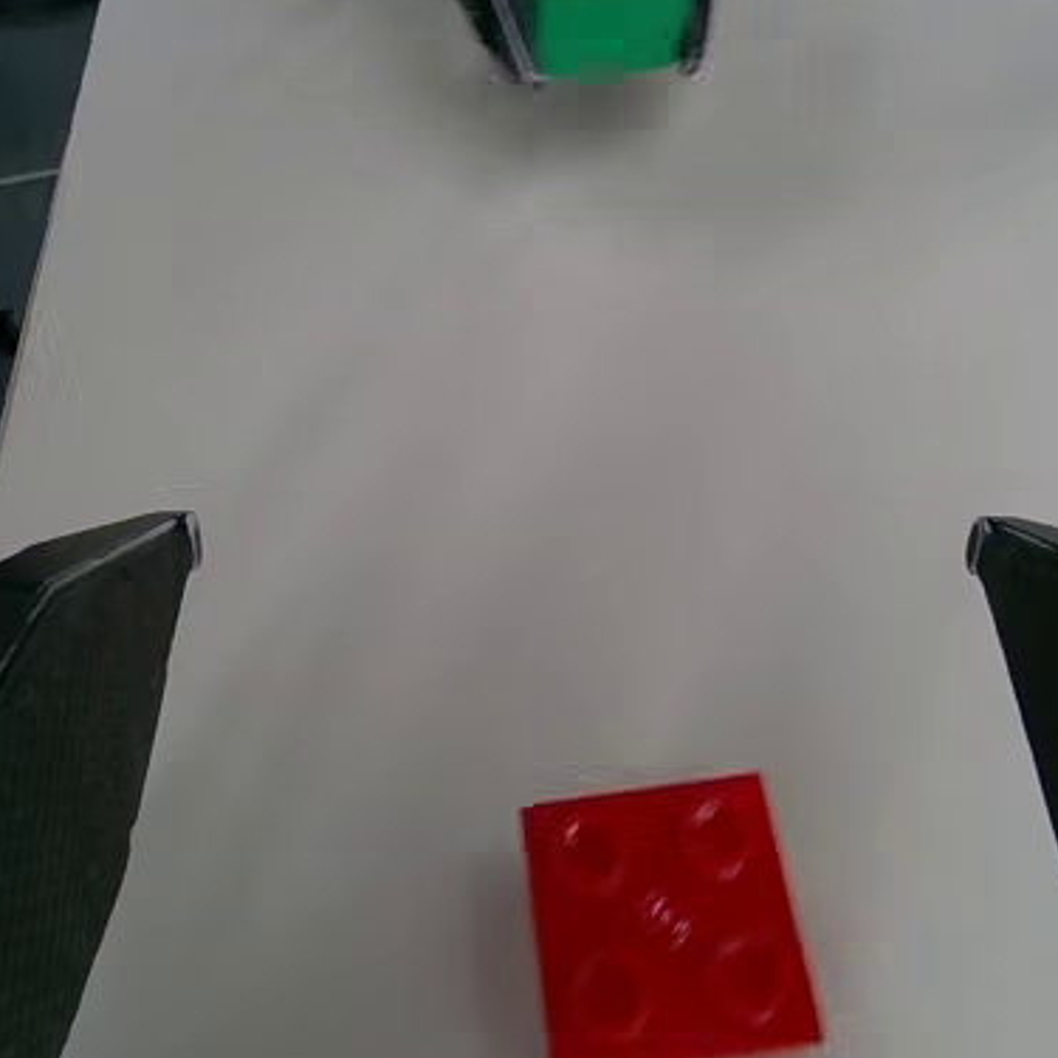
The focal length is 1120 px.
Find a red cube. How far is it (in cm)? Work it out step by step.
Pixel: (672, 921)
Endpoints: (536, 947), (793, 910)
Size in the image = sqrt((793 - 536)**2 + (947 - 910)**2) = 260 px
Physical size ~ 3.0 cm
Distance = focal length * physical size / size in the image = 1120 * 3.0 / 260 = 12.9 cm
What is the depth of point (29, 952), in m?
0.066
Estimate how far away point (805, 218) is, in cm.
23.9
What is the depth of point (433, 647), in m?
0.185
